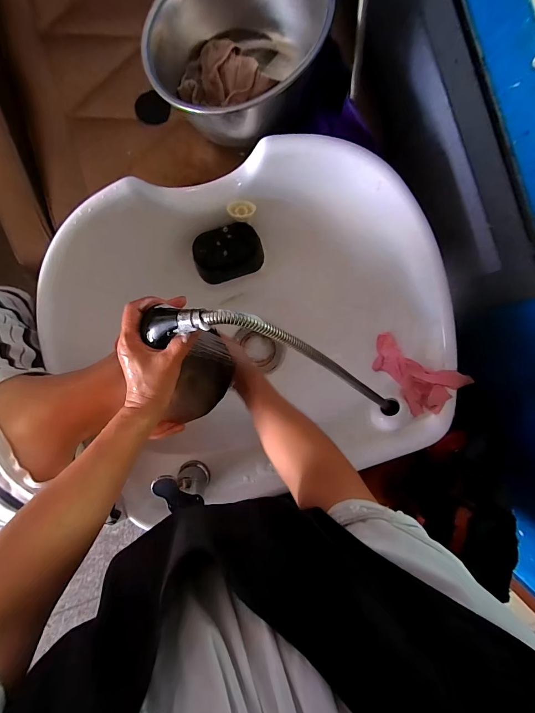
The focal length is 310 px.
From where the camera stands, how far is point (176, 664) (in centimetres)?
19.1

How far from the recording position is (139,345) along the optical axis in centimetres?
32.3

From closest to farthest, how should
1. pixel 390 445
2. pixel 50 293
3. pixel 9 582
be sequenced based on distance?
pixel 9 582 → pixel 50 293 → pixel 390 445

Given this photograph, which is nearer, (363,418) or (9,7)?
(363,418)

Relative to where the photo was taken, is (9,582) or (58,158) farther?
(58,158)

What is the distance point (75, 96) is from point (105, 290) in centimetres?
35.7

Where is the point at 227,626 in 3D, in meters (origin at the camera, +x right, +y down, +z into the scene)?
(-0.026, 0.173, 0.199)

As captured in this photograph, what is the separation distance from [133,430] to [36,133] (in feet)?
1.90

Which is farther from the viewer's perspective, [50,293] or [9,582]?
[50,293]

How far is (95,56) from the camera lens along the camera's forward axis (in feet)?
1.86

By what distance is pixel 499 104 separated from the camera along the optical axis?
1.253ft

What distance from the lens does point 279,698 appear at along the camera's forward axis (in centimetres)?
16.2

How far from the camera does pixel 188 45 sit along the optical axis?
0.50 m

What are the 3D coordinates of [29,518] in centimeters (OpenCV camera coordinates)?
(-20.1, 13.7, 26.2)

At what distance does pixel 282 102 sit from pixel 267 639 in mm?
583

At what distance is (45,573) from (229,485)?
0.28 metres

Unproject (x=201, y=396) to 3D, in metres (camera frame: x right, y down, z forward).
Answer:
(-0.088, 0.054, 0.414)

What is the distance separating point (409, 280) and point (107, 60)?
67.0 centimetres

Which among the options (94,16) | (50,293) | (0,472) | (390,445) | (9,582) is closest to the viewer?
(9,582)

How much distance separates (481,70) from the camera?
0.38 m

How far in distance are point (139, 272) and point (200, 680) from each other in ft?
1.78

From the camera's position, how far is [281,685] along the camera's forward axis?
0.17 meters

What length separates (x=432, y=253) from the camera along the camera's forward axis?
45.7cm
